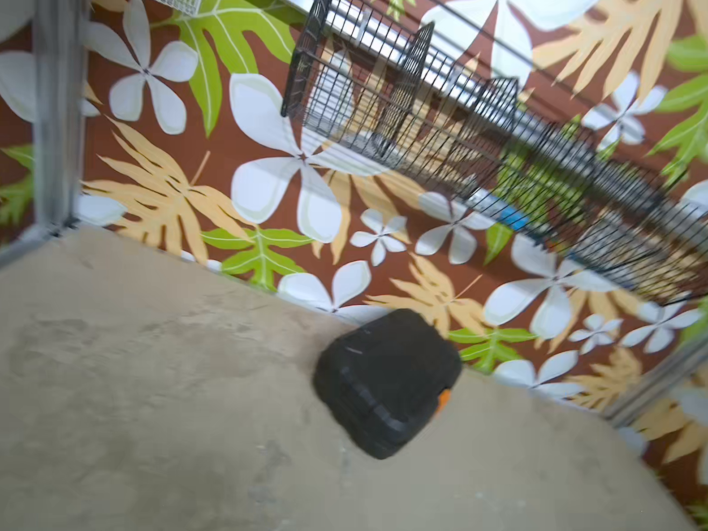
The distance from the camera to point column 315, row 373 comes out to 335 millimeters.
Depth comparison of point column 462, row 309 and point column 278, row 234: the farther is point column 462, row 309.
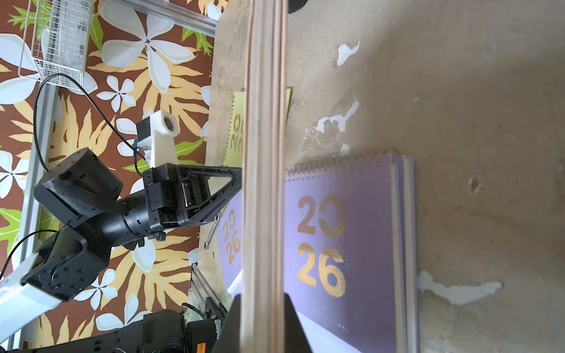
The distance from the camera to point column 492, row 347 comes out to 155 millimeters.
Depth comparison of point column 321, row 169 and point column 289, row 316: the farther is point column 321, row 169.
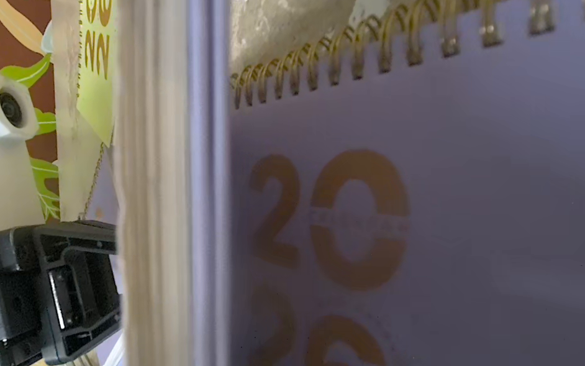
The distance from the camera to point column 540, row 247 comes out to 93 millimeters.
Depth comparison of point column 223, row 212 and point column 519, row 322: the farther is point column 519, row 322.
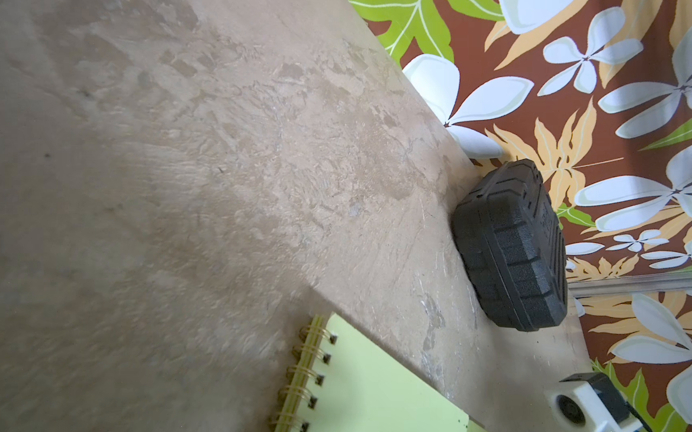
The distance from the camera to point column 340, row 16 comes out to 257 millimeters.
Depth comparison of point column 655, row 389 and point column 425, row 236: the farther is point column 655, row 389.
